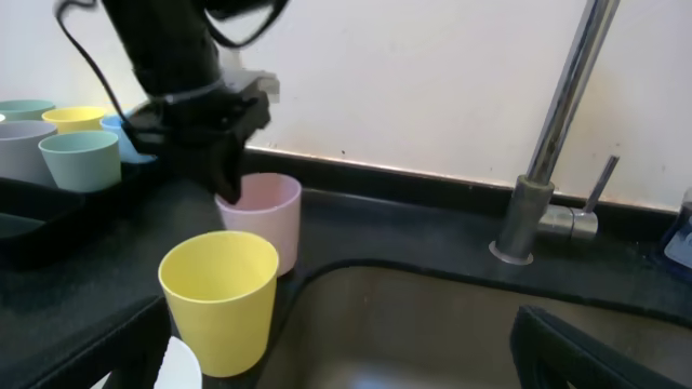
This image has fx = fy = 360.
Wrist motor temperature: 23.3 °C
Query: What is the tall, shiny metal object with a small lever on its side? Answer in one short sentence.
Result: It is a faucet.
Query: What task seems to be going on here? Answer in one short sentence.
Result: Colored cups seem to be getting picked up or arranged on a counter.
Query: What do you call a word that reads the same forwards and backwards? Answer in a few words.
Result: A palindrome
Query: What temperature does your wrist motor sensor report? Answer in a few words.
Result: 23.3 °C
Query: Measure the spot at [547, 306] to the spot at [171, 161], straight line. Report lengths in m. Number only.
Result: 0.385
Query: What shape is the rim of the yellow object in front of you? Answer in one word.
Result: Round
